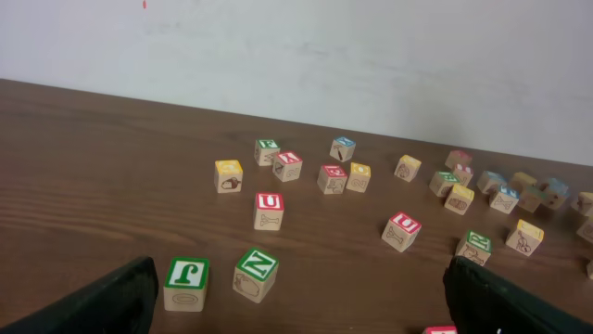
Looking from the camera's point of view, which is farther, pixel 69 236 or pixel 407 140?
pixel 407 140

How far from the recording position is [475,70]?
600 mm

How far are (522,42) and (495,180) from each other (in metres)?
0.293

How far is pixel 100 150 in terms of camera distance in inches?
16.16

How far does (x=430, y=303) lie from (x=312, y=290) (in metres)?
0.121

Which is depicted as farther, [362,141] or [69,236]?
[362,141]

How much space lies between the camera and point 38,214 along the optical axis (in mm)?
300

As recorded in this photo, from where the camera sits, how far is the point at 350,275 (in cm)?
31.3

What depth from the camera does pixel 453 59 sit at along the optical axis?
23.03 inches

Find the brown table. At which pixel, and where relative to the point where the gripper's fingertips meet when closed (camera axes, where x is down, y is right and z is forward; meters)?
(83, 176), offset (-0.023, -0.258, 0.265)

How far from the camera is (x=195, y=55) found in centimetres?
54.4

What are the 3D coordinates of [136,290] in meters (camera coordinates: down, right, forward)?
(0.036, -0.047, 0.087)

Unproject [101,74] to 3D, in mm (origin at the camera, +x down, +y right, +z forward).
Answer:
(-171, -363, 548)

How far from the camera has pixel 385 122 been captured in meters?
0.645

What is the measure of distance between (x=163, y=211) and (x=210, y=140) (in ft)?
0.597

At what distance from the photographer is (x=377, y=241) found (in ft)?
1.192

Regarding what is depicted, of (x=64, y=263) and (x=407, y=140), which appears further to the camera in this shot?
(x=407, y=140)

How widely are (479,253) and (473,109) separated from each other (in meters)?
0.414
